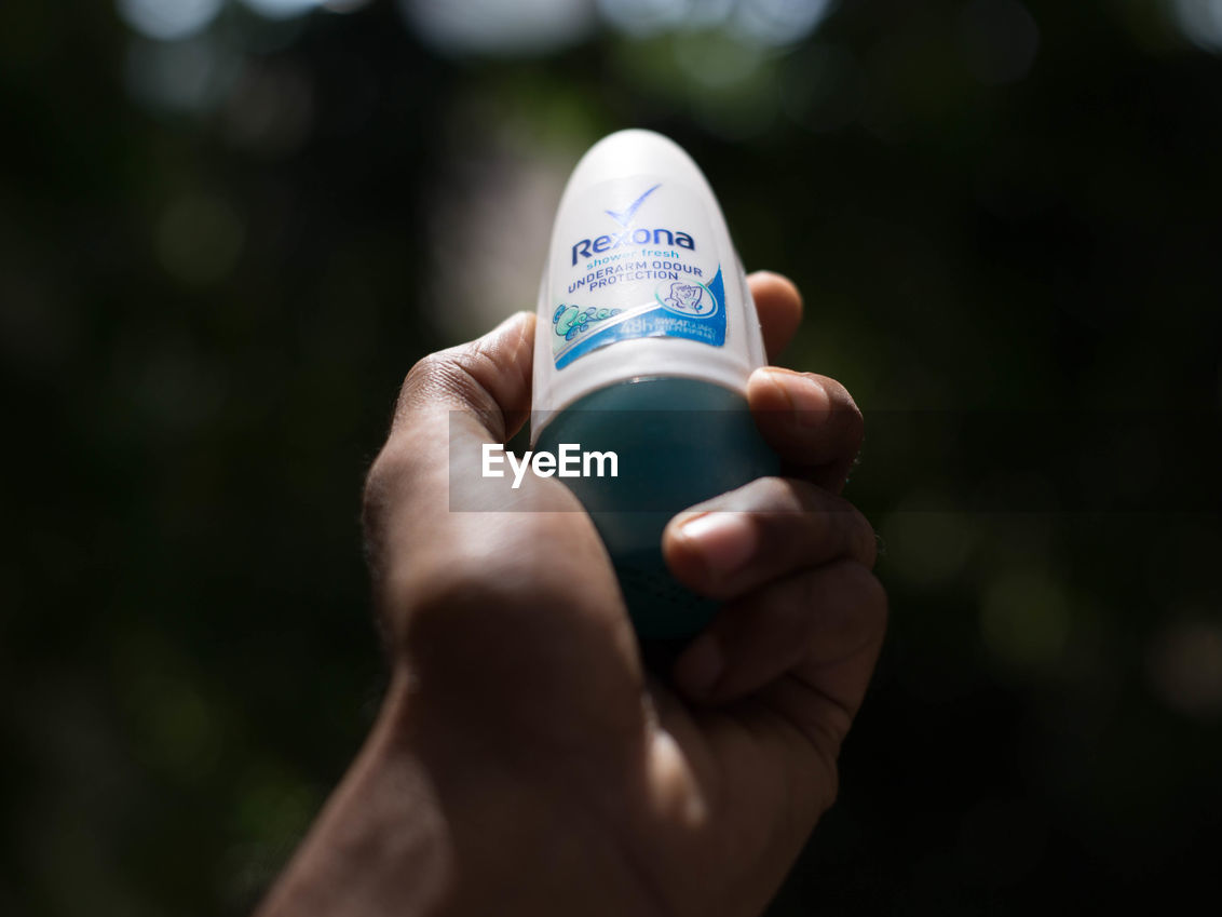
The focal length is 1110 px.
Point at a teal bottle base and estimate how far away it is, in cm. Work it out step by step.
Pixel: (657, 483)
Endpoints: (650, 649), (664, 378)
Size in pixels = sqrt((664 - 650)**2 + (649 - 378)**2) = 271 px
Physical size ~ 4.7 cm
Distance = focal length * physical size / size in pixels = 1110 * 4.7 / 271 = 19.3 cm
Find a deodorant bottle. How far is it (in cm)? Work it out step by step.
Pixel: (648, 361)
Endpoints: (632, 133), (665, 639)
Size in pixels = sqrt((665 - 632)**2 + (639 - 133)**2) = 507 px
Physical size ~ 9.2 cm
Distance = focal length * physical size / size in pixels = 1110 * 9.2 / 507 = 20.1 cm
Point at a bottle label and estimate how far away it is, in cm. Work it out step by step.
Pixel: (636, 270)
Endpoints: (552, 339), (704, 215)
Size in pixels = sqrt((704 - 552)**2 + (339 - 215)**2) = 196 px
Physical size ~ 3.7 cm
Distance = focal length * physical size / size in pixels = 1110 * 3.7 / 196 = 21.0 cm
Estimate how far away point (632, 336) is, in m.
0.196
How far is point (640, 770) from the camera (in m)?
0.180
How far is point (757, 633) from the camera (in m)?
0.192
